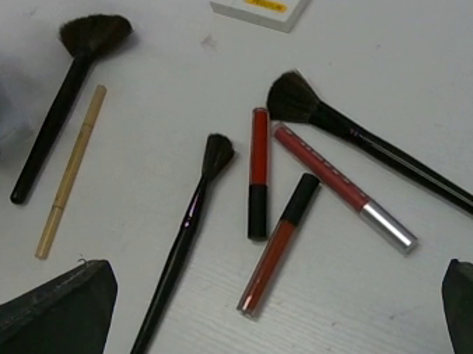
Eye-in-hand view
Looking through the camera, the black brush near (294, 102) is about 40.6 cm away.
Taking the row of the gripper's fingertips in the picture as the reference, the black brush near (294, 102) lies above it.
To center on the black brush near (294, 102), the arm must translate right.
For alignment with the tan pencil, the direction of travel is left.
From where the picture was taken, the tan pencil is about 40.2 cm away.
